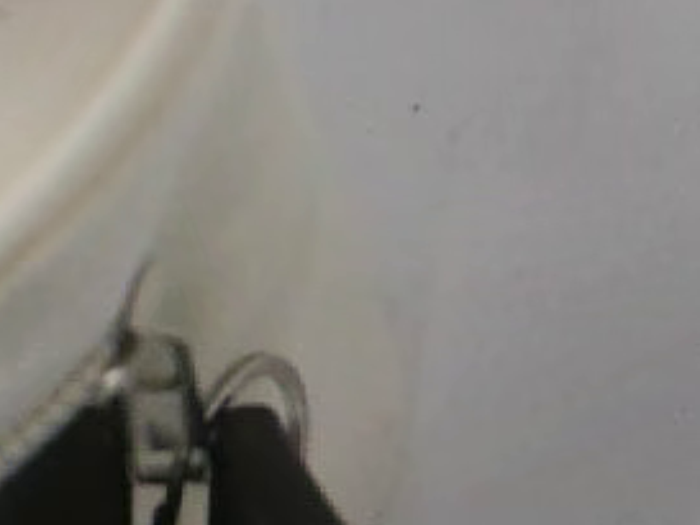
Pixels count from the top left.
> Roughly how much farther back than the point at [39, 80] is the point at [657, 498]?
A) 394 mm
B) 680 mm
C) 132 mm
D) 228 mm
C
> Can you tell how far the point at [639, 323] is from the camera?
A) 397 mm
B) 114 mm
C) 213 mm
C
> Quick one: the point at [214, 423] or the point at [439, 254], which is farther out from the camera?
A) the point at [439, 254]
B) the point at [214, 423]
A
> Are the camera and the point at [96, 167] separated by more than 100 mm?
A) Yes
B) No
B
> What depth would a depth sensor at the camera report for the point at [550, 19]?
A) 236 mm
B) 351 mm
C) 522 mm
A
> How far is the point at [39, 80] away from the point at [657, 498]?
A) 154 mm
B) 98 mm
A
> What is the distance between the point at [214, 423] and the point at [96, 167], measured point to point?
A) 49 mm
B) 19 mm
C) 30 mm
A
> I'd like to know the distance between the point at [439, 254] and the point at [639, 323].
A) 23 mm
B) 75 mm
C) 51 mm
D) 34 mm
D
